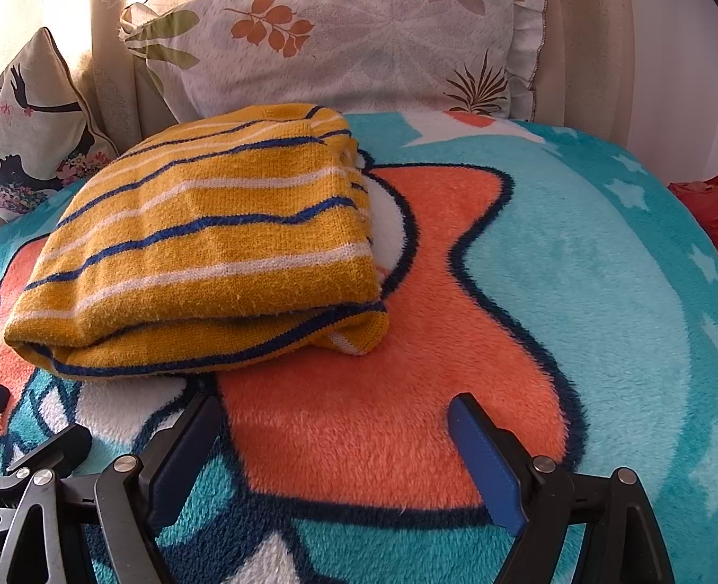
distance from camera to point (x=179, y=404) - 4.7 in.
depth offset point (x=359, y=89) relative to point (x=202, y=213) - 7.5 in.
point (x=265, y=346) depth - 4.6 in.
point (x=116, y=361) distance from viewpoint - 4.2 in.
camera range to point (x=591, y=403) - 4.2 in.
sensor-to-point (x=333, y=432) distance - 4.4 in.
